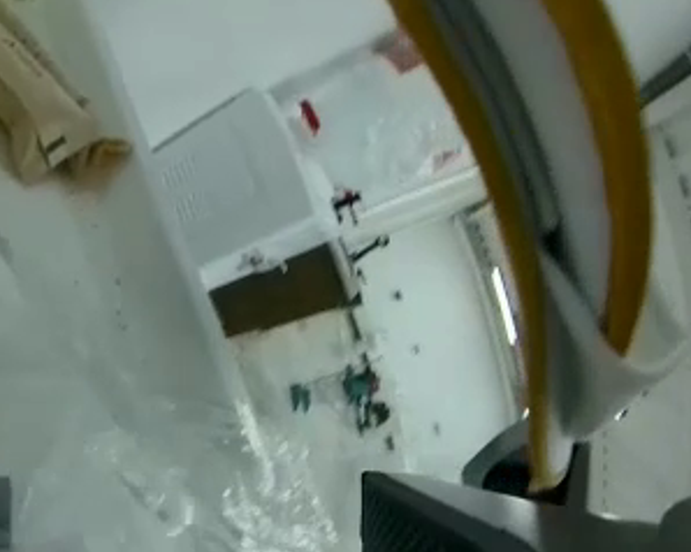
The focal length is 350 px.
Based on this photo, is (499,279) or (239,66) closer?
(239,66)

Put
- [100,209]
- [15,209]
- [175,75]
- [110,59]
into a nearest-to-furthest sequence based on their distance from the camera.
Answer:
[15,209], [100,209], [110,59], [175,75]

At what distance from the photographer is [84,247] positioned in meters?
0.137

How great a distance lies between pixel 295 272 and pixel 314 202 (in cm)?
76.2

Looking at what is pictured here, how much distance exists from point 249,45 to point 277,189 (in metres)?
0.236

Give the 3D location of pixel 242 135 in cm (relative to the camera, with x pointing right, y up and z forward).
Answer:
(-17.0, 25.8, 60.2)

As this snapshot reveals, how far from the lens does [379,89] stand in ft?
1.982

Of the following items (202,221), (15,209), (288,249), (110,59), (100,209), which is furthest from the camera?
(288,249)

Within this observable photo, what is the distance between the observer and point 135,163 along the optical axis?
0.567 feet

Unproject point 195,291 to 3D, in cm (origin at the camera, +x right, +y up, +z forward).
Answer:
(-8.0, -0.7, 18.0)

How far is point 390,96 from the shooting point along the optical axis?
23.73 inches

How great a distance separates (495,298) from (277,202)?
196.70 inches

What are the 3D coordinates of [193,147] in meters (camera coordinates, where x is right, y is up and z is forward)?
(-0.271, 0.256, 0.613)

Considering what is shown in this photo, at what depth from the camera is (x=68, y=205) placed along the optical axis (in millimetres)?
135

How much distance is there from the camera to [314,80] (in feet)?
2.126

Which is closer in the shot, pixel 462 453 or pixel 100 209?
pixel 100 209

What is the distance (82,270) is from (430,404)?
5234 mm

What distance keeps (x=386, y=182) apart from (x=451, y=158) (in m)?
0.129

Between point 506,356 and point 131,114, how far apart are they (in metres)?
5.319

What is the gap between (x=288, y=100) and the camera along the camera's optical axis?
25.83 inches

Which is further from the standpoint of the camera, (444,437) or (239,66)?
(444,437)

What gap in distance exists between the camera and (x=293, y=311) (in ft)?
4.469

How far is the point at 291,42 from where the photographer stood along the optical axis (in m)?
0.537
